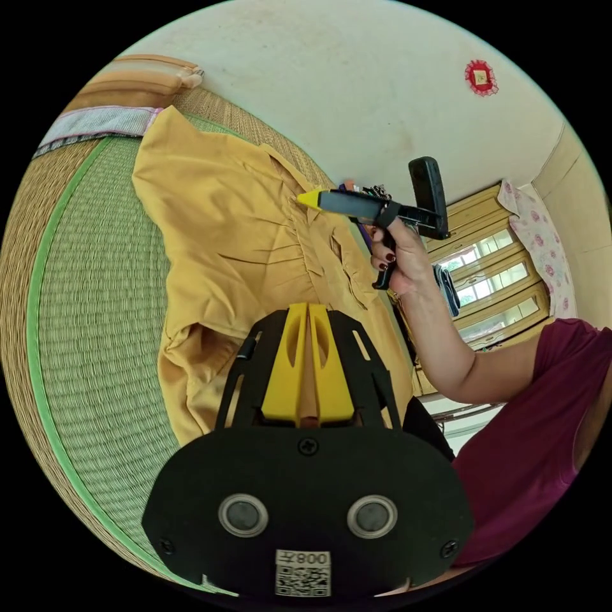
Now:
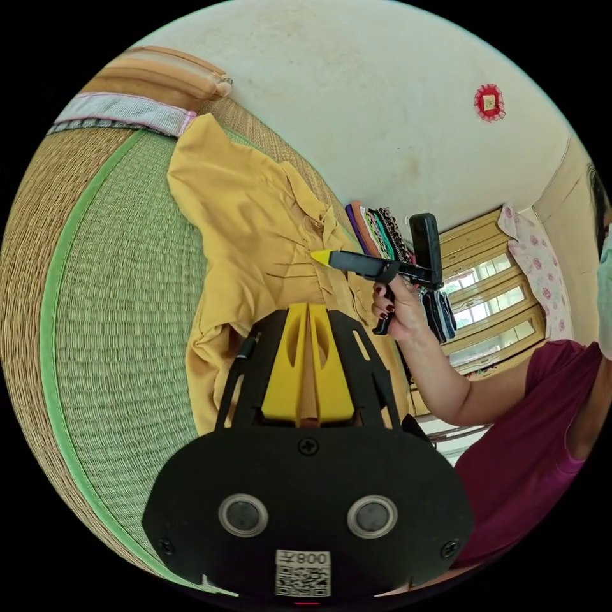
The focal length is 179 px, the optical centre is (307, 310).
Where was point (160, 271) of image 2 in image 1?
[127, 277]
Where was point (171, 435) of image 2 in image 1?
[152, 443]
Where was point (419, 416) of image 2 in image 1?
[425, 395]
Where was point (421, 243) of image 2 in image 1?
moved
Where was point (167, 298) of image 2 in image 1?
[136, 304]
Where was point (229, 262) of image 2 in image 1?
[190, 259]
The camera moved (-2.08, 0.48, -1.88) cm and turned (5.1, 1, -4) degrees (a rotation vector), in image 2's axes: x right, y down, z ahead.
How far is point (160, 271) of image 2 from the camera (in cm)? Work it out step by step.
Same point in image 1: (127, 277)
Lens distortion: too large to triangulate
Depth by eye ≈ 11.1 cm
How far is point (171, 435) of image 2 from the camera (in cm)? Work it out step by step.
Same point in image 1: (152, 443)
Lens distortion: too large to triangulate
Depth by eye ≈ 8.0 cm
